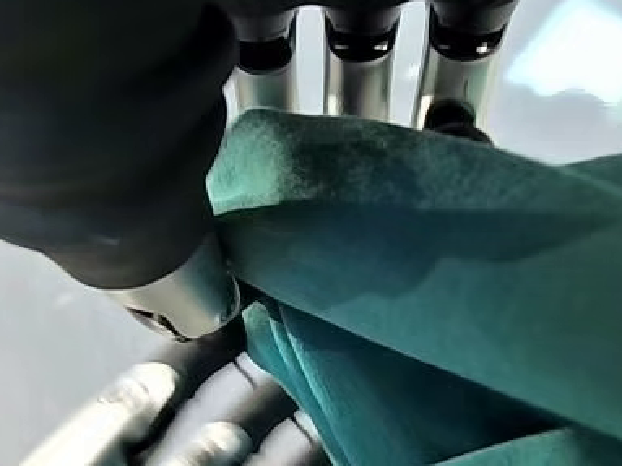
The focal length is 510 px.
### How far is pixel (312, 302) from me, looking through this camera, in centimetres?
9.6 centimetres

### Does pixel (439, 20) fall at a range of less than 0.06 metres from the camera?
no

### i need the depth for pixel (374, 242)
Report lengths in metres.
0.094 metres

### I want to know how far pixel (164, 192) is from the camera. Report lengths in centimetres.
6.9 centimetres

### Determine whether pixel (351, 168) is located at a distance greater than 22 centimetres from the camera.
no

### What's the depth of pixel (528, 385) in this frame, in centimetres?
8.2 centimetres

